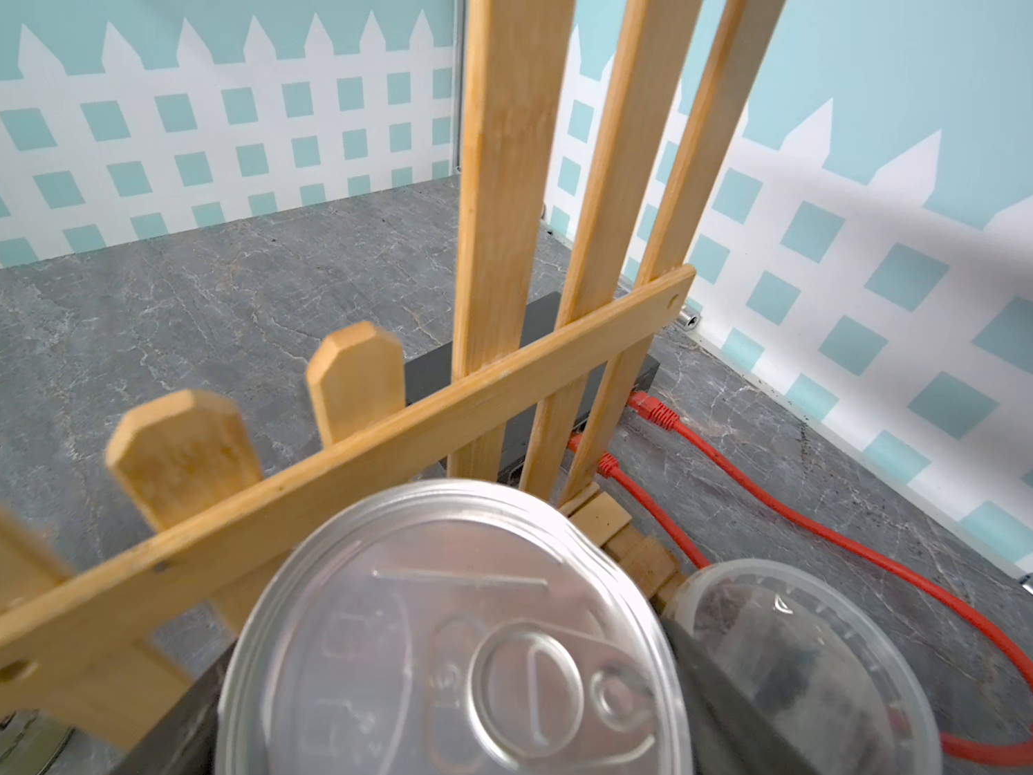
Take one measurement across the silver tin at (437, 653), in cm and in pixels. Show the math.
Real size ≈ 7.6 cm
Endpoints: (234, 654), (671, 652)
Size in pixels = √((671 − 234)² + (654 − 652)²) = 437 px
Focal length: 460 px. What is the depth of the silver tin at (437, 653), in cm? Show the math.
Depth = focal length × real size / size in pixels = 460 × 7.6 / 437 = 8.0 cm
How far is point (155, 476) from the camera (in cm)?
8.7
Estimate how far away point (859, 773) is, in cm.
12.6
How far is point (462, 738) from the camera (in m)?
0.079
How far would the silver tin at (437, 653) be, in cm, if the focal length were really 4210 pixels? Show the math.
Depth = focal length × real size / size in pixels = 4210 × 7.6 / 437 = 73.2 cm
